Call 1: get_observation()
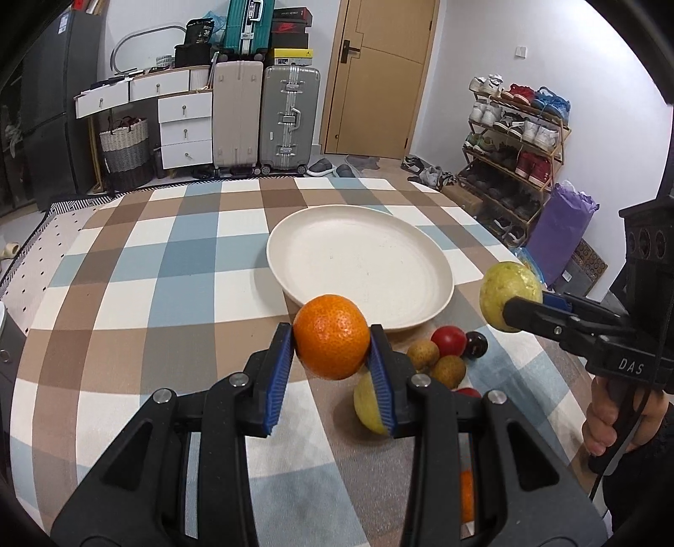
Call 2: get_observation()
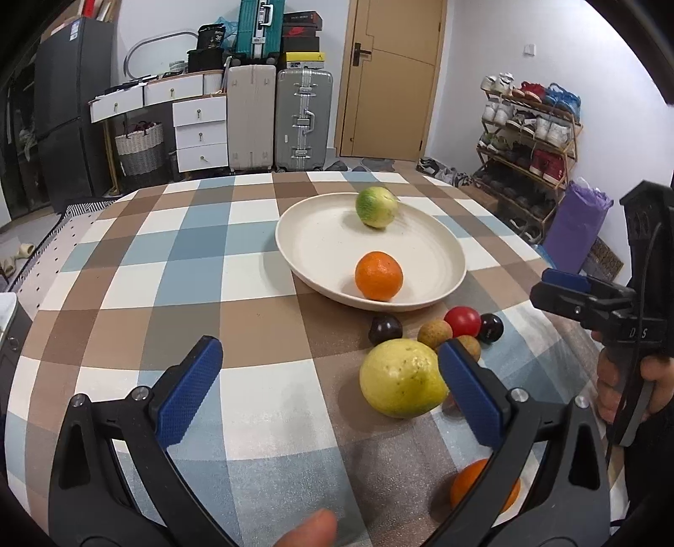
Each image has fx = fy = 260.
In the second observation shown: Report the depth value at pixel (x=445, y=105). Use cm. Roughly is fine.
192
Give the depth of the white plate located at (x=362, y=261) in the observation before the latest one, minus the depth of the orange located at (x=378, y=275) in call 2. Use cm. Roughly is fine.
9
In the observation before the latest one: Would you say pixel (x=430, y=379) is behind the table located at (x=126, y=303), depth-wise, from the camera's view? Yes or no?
No.
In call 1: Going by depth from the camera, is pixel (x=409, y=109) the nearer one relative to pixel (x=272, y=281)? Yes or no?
No.
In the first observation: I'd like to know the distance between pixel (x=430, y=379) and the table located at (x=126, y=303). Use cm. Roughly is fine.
26
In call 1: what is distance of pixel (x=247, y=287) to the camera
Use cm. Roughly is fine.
24
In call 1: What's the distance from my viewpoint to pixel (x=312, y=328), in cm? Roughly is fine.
11
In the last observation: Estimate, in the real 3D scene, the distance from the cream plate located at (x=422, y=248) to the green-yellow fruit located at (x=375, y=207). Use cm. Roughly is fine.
7
